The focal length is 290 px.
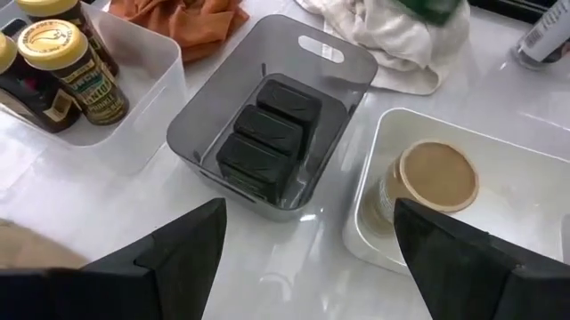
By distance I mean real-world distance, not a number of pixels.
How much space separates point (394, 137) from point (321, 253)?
0.478 feet

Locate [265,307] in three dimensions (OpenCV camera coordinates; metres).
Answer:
(-0.020, 0.135, 0.269)

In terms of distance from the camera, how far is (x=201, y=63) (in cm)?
38.6

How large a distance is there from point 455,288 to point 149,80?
39.0 centimetres

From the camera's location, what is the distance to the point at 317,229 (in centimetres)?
30.2

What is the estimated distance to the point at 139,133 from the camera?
278 millimetres

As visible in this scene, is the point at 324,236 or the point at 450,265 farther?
the point at 324,236

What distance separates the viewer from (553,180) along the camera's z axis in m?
0.277

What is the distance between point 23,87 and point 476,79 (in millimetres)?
530

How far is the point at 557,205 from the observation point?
302 mm

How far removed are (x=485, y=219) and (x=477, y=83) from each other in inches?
7.86

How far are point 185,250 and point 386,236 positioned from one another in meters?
0.258

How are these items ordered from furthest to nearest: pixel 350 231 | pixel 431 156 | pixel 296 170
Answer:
pixel 296 170 → pixel 350 231 → pixel 431 156

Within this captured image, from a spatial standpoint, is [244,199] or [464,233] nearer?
[464,233]

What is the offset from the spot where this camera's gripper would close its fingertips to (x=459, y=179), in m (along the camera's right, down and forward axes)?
(0.116, -0.007, 0.101)

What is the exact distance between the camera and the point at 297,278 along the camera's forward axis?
0.920 feet

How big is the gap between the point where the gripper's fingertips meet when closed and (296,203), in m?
0.204

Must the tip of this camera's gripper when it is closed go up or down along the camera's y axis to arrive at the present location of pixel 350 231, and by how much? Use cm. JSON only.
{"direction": "down", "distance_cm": 4.1}

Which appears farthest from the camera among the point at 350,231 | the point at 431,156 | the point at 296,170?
the point at 296,170

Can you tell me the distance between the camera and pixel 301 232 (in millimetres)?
299

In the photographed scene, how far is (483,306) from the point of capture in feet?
0.215

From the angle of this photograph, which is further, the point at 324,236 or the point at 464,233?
the point at 324,236

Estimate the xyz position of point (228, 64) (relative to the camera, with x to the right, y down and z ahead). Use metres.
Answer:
(-0.059, -0.100, 0.292)

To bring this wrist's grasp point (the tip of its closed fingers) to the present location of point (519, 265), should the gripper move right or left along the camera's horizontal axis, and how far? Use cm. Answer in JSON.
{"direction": "right", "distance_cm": 3.8}

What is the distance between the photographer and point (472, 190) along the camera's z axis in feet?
0.674

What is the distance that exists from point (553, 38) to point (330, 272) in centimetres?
41.5

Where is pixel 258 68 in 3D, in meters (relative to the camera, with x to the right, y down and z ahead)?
(-0.035, -0.118, 0.358)
